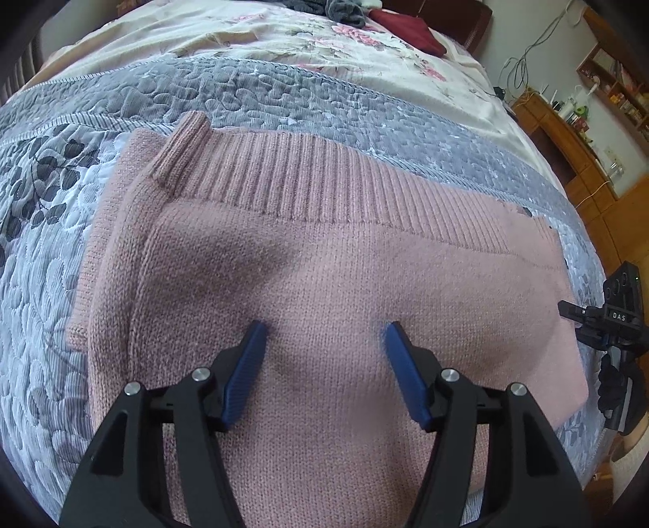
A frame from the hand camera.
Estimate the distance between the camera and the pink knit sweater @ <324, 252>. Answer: 13.3cm.
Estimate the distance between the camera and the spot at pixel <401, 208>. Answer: 16.4cm.
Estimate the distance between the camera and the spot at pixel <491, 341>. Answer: 13.5cm.
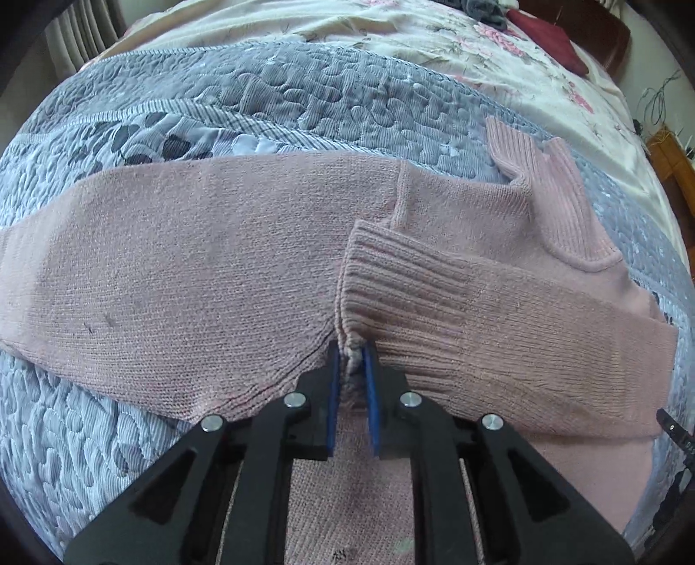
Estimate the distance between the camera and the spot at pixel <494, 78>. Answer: 25.8cm.
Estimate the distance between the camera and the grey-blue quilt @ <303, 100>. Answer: 17.7cm.
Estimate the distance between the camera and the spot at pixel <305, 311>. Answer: 12.5cm.
